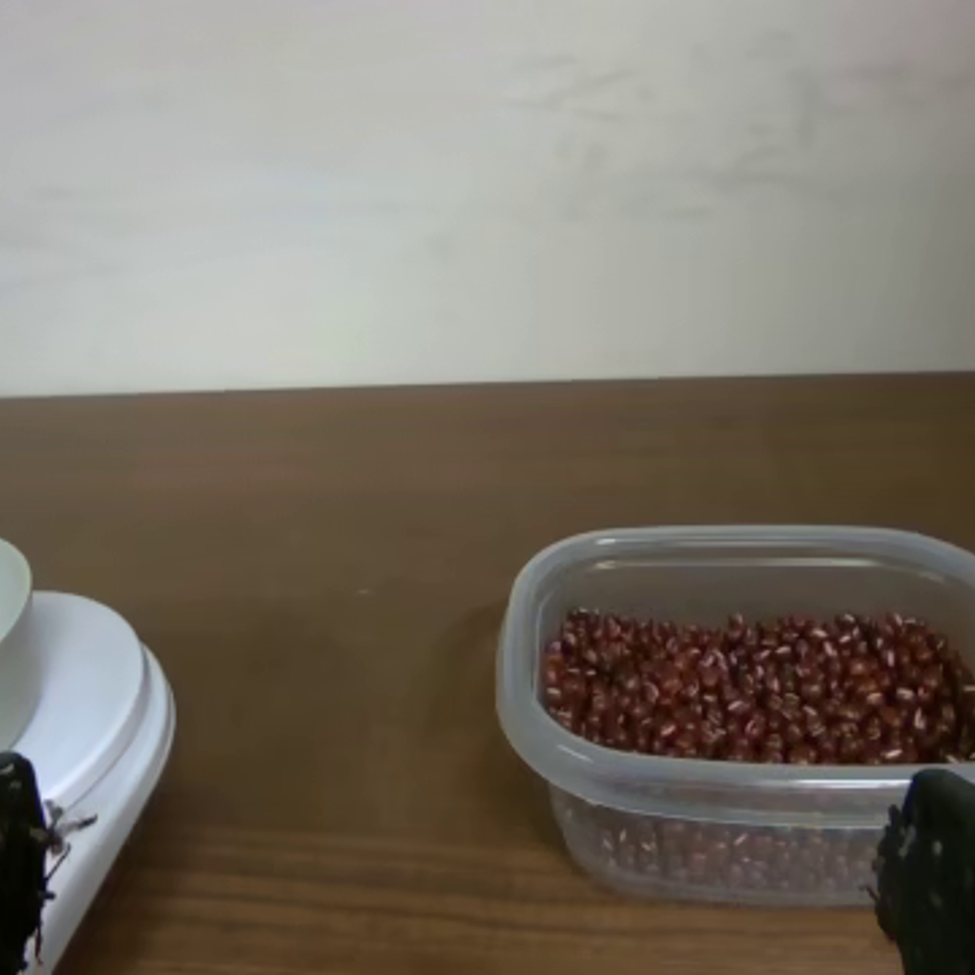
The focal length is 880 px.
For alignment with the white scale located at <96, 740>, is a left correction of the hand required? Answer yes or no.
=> yes
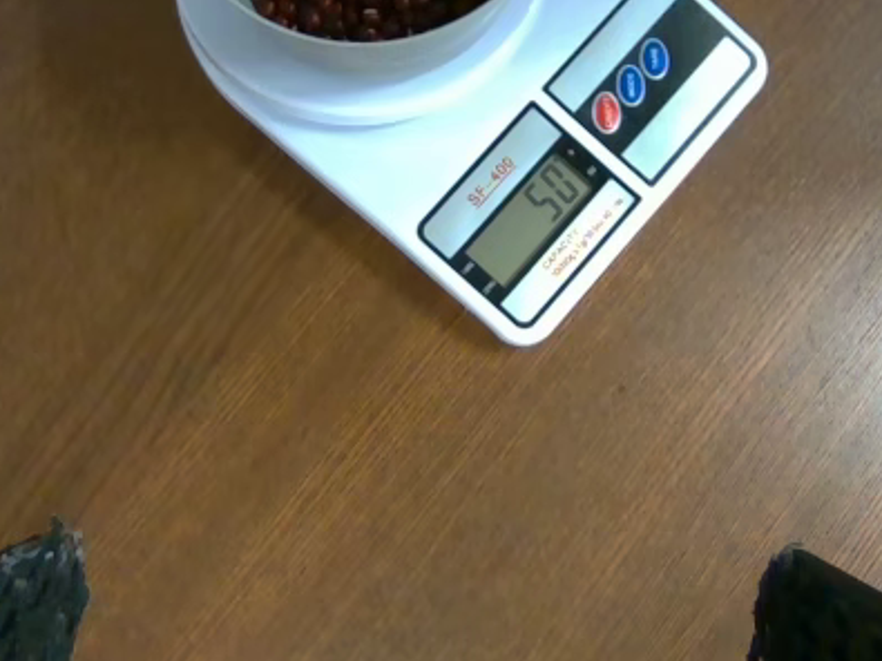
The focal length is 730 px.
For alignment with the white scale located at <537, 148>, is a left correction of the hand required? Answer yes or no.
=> no
